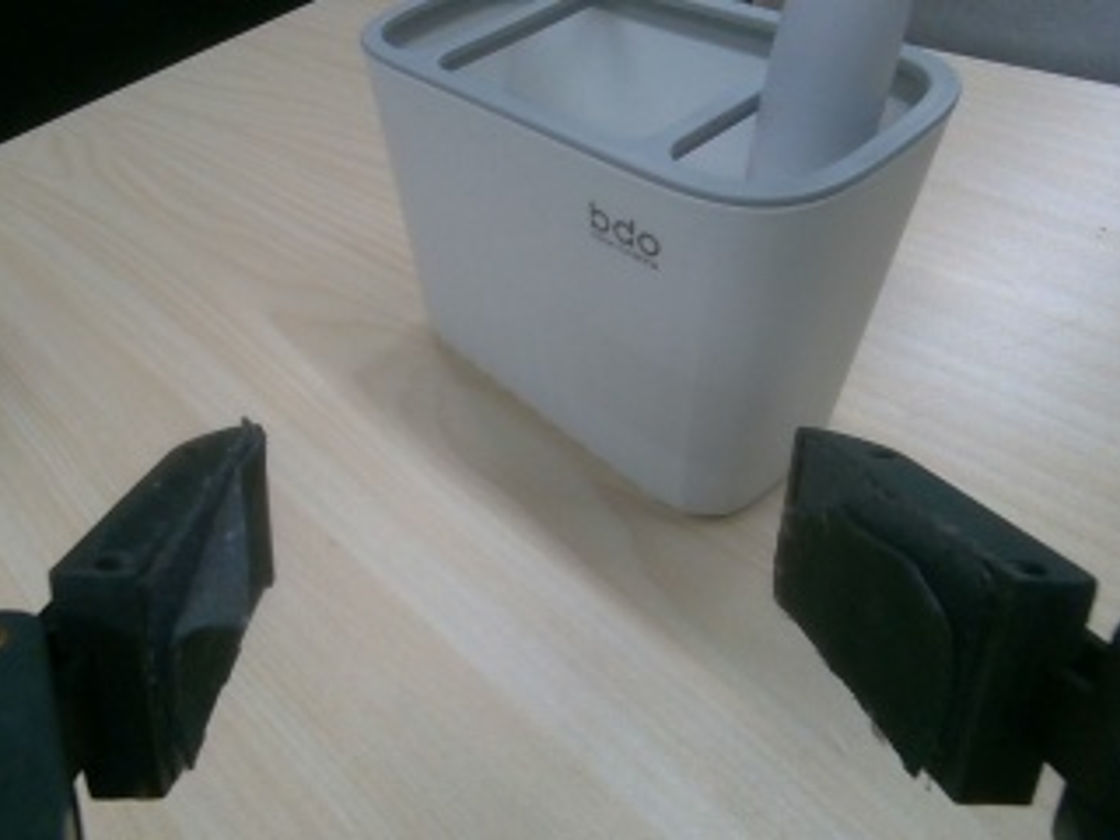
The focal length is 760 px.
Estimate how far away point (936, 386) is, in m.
0.25
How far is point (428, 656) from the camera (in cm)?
21.0
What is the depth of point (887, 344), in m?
0.27
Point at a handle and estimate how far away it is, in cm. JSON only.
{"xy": [820, 78], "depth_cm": 14.7}
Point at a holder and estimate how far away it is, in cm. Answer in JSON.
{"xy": [659, 264], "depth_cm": 16.4}
